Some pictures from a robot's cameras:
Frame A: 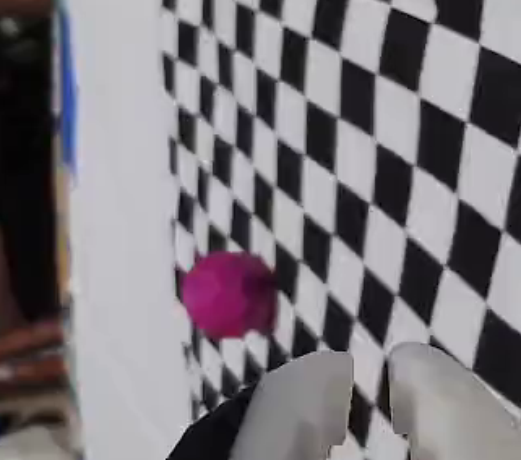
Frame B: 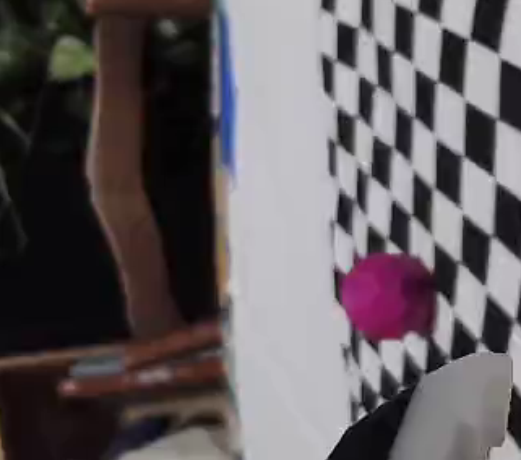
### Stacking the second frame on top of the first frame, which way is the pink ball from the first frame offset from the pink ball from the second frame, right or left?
Left

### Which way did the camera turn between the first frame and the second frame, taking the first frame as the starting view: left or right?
Left

